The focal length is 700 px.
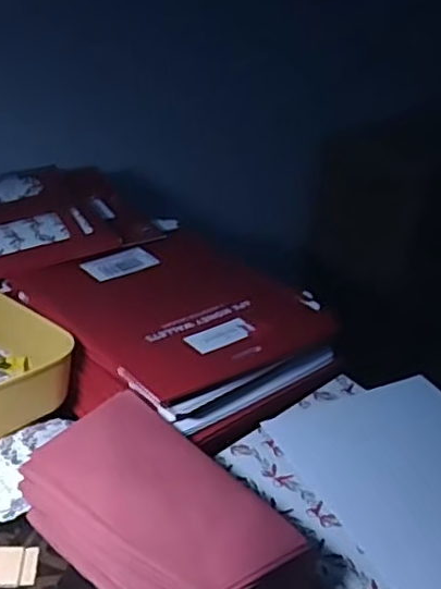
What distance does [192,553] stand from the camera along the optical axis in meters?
0.387

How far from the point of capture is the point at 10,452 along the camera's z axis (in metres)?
0.509

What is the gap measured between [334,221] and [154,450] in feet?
2.187

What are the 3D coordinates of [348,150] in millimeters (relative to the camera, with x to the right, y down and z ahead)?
(181, -203, 1016)

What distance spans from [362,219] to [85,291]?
52.2 centimetres

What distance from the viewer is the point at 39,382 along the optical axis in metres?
0.535

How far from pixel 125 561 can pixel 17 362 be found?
0.259 m

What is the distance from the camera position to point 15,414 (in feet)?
1.737

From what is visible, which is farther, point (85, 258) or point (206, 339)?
point (85, 258)

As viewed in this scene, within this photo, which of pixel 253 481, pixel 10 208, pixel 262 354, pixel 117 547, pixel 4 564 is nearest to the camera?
pixel 117 547

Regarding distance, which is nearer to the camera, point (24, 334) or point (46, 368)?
point (46, 368)

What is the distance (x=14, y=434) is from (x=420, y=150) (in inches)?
23.31

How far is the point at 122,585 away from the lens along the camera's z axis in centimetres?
40.7

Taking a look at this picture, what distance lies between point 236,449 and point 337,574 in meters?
0.123

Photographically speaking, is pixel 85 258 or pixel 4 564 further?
pixel 85 258

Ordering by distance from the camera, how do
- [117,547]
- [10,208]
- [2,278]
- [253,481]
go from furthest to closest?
[10,208] > [2,278] > [253,481] > [117,547]

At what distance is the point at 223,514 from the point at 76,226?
14.51 inches

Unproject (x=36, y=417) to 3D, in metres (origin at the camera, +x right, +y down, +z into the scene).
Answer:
(-0.145, 0.097, 0.539)

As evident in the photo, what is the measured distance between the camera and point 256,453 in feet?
1.743

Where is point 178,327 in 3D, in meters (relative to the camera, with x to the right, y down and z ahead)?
(-0.036, 0.028, 0.590)

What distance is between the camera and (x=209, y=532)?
1.334ft

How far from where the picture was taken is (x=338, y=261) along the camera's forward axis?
43.39 inches

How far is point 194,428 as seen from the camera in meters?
0.514
